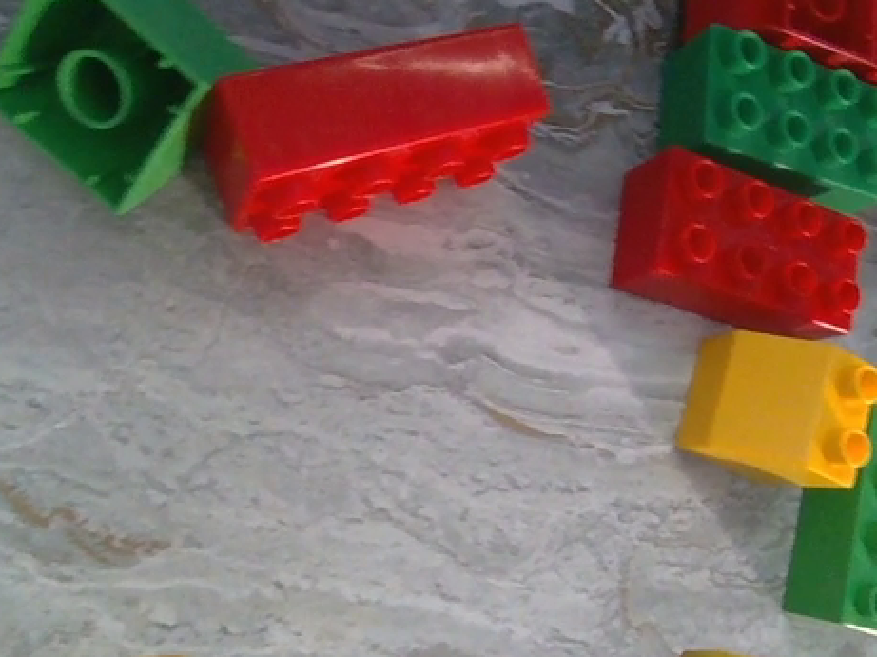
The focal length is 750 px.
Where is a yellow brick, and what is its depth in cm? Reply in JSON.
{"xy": [779, 406], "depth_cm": 18.0}
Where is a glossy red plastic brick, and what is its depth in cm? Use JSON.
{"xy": [330, 134], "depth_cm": 13.4}
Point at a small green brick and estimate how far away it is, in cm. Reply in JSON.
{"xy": [866, 558], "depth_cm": 19.3}
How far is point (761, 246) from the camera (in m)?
0.18
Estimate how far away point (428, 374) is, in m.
0.17
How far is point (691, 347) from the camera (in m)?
0.20
